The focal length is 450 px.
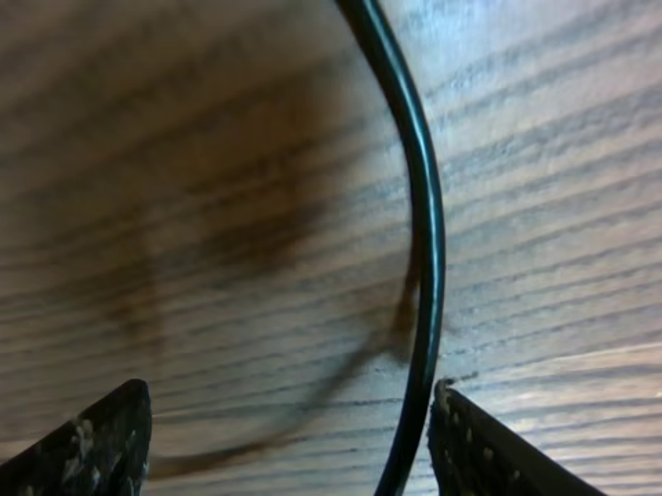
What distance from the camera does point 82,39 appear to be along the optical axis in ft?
0.252

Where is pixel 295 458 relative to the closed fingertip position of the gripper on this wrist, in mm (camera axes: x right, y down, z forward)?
(-1, 21, 21)

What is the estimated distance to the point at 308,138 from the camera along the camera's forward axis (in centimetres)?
8.6

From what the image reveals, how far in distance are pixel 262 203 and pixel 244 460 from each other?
0.070 m

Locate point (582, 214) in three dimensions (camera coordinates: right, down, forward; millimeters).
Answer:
(51, -7, 94)

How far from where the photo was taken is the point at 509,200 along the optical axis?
0.093 m

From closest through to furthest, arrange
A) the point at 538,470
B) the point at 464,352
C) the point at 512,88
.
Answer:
the point at 538,470, the point at 512,88, the point at 464,352

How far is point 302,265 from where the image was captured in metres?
0.095

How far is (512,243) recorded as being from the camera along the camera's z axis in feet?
0.315

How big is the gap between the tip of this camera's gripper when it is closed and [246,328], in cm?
2.0

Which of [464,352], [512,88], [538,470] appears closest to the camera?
[538,470]

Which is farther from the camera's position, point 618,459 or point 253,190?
point 618,459

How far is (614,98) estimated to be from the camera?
86 millimetres

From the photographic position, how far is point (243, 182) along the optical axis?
88mm

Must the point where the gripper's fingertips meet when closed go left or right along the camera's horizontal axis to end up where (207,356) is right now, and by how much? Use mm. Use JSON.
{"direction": "left", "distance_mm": 21}

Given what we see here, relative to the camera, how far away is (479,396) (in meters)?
0.110

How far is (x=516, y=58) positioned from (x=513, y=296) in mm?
49

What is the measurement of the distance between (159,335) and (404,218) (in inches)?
2.39

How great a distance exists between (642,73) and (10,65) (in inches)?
4.54

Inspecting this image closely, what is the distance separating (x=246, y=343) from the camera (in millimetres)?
102

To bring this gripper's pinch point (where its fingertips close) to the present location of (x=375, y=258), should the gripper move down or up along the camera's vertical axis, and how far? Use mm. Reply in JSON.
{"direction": "up", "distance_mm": 32}

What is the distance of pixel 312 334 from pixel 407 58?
60mm

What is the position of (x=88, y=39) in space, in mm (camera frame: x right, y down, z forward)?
(-43, -38, 77)

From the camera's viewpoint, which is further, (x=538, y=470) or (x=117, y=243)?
(x=117, y=243)

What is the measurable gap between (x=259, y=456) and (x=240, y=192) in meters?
0.070

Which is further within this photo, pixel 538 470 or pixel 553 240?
pixel 553 240

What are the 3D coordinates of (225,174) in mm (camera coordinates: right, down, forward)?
(-21, -15, 87)
